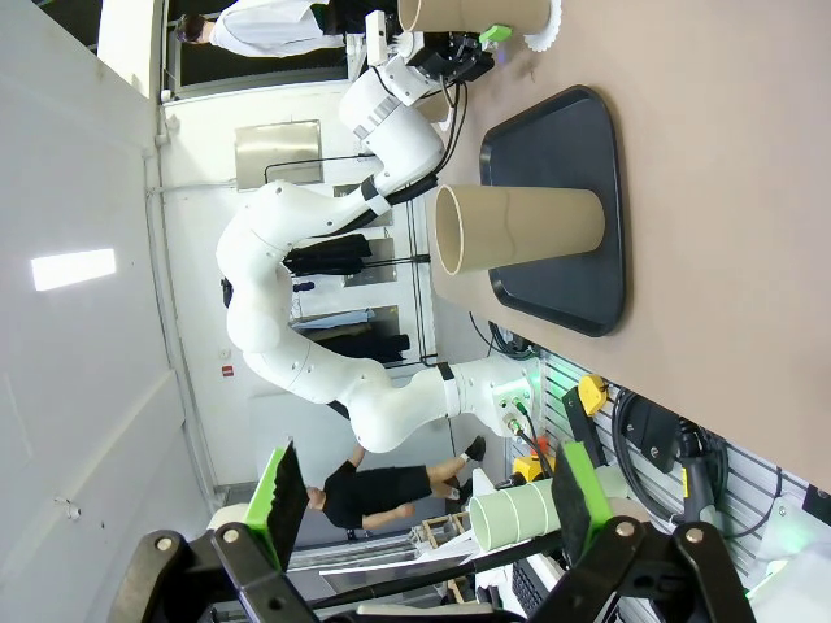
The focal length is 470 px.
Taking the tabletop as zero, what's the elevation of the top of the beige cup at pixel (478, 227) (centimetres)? 16.2cm
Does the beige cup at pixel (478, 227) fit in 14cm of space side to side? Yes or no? yes
